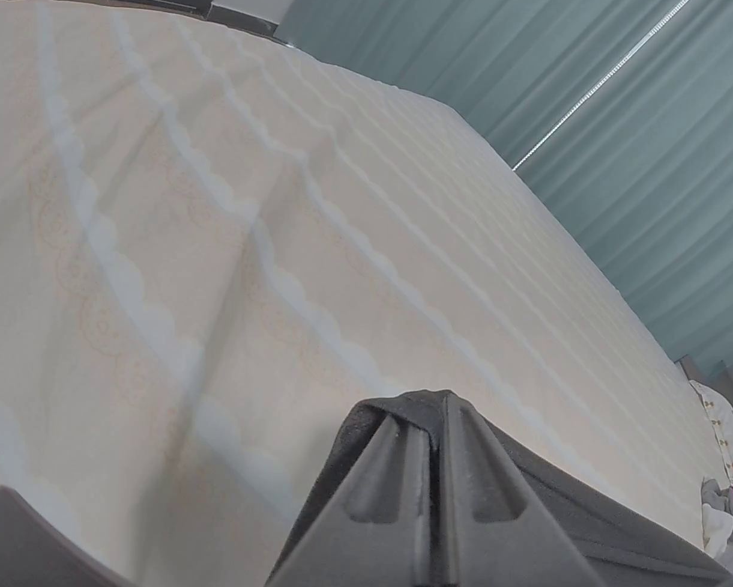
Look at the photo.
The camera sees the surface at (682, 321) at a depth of 1038 mm.
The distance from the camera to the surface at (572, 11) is 758 mm.
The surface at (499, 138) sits 1185 mm from the camera.
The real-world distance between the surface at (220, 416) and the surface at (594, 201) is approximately 1466 mm.
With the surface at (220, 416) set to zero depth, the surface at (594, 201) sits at 945 mm.
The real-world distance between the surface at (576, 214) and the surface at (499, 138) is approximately 497 mm.
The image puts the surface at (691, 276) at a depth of 939 mm.
